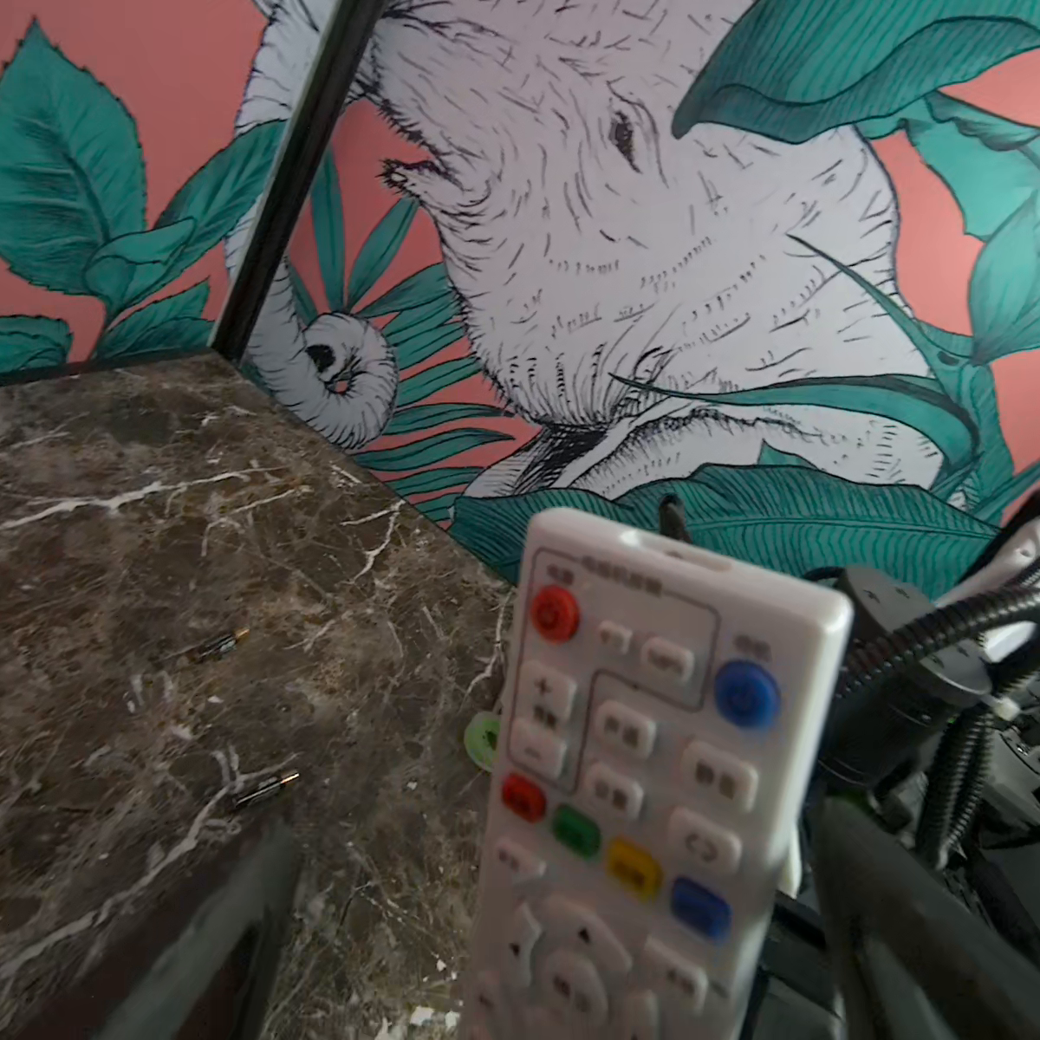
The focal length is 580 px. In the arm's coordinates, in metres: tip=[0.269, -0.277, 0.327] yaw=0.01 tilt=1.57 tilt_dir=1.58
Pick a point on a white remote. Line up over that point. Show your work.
White remote: at (600, 951)
Where the gripper would land: (519, 869)
Offset right in the picture: about 0.012 m
Offset up in the picture: about -0.011 m
Picture right, in the arm's axes = (cos(yaw), sin(yaw)) = (cos(0.01), sin(0.01)) = (1.000, 0.010)
Picture up, in the arm's axes = (-sin(yaw), cos(yaw)) = (-0.010, 1.000)
Move = offset right * picture right + offset up * picture up = 0.012 * (1.000, 0.010) + (-0.011) * (-0.010, 1.000) = (0.012, -0.011) m
New position = tip + move = (0.269, -0.277) + (0.012, -0.011) = (0.281, -0.288) m
Length of the move = sqrt(0.012^2 + (-0.011)^2) = 0.016 m
Lined up before the move (within 0.02 m)? 0.016 < 0.02, so yes
